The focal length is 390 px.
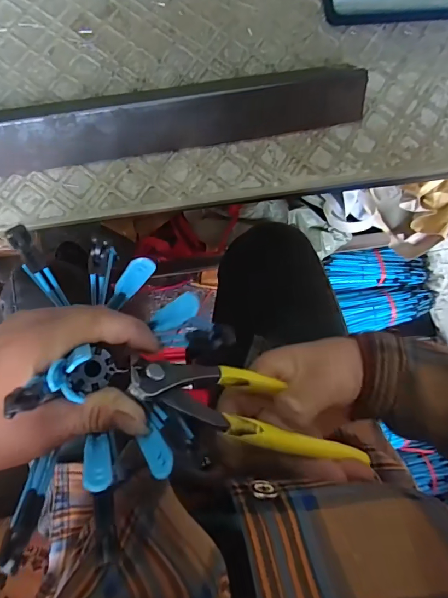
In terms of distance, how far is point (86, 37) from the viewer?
0.859ft

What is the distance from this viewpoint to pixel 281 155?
0.934 ft

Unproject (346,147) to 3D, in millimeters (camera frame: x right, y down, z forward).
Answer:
(92, -116, 293)

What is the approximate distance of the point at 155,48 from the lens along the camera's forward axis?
0.888 feet

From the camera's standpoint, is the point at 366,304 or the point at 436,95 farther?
the point at 366,304

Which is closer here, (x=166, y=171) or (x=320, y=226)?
(x=166, y=171)

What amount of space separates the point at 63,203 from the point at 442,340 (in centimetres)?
112.3

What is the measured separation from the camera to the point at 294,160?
286 millimetres

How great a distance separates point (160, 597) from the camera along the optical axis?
7.70 inches

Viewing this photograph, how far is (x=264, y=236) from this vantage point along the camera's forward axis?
1.766 feet

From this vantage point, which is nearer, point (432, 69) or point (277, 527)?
point (277, 527)

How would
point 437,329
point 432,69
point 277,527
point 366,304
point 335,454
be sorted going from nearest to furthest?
point 277,527 < point 335,454 < point 432,69 < point 366,304 < point 437,329

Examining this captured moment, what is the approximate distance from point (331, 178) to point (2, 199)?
237mm

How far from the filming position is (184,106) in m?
0.249

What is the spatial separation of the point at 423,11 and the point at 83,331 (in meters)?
0.354

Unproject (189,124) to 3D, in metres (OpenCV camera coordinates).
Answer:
(-0.024, -0.122, 0.258)

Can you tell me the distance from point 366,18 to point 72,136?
249 millimetres

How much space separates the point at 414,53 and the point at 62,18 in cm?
27.4

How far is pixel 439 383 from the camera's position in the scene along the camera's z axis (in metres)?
0.290

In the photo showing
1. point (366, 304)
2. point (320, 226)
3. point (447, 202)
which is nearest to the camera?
point (447, 202)

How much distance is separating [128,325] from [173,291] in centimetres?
82.9

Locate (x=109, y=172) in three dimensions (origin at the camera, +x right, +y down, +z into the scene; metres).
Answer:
(-0.081, -0.090, 0.262)

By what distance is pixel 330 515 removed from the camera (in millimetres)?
202
